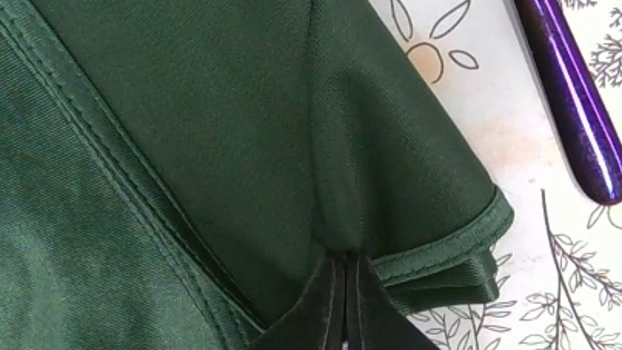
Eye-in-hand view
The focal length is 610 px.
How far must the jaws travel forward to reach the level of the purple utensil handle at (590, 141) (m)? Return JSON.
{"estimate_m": 0.014}
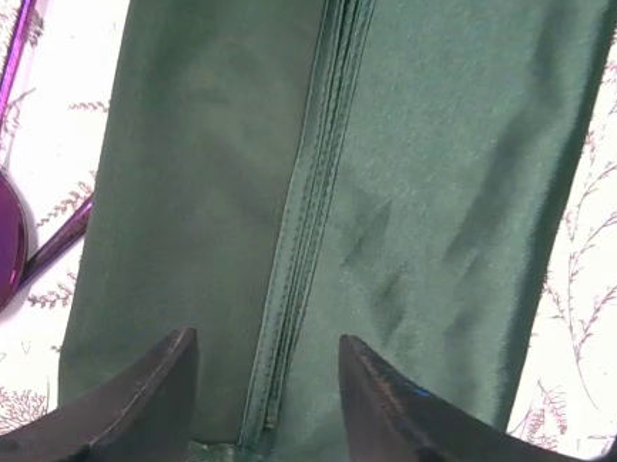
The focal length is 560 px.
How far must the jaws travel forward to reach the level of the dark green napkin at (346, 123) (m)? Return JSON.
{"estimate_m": 0.085}
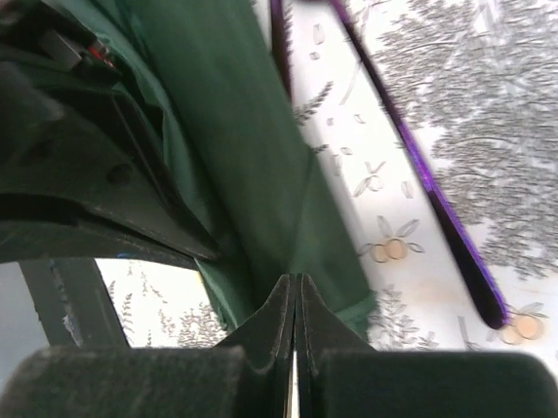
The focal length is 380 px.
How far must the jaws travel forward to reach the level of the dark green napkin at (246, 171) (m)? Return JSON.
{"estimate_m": 0.073}
